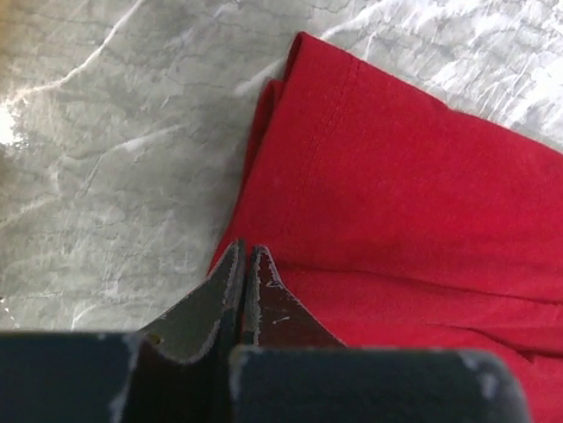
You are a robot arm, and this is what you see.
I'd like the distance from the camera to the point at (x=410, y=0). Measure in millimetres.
174 millimetres

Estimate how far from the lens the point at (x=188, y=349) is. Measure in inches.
2.8 inches

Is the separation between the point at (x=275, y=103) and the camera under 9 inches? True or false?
True

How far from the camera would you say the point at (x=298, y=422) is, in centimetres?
3.0 centimetres

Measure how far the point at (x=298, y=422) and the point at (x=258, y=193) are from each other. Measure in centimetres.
15.9 centimetres

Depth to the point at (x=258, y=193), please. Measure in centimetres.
18.8 centimetres

